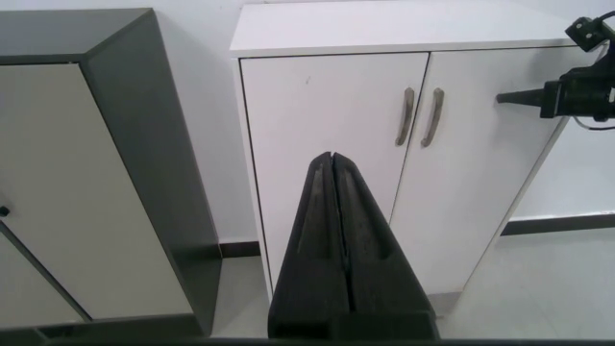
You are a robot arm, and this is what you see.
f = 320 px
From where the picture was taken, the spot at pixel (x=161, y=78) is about 59 centimeters away.
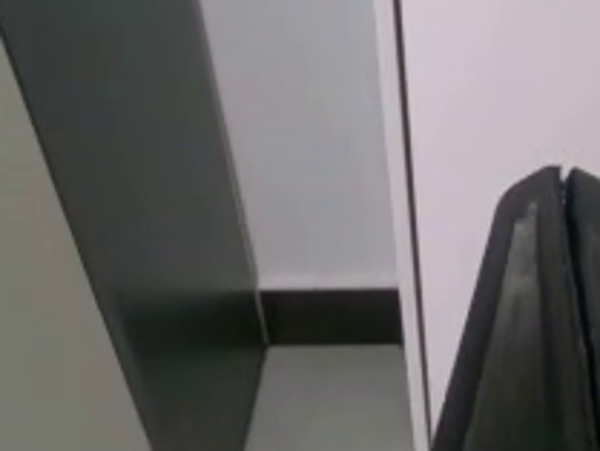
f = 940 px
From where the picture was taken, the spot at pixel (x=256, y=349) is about 90 centimeters away.
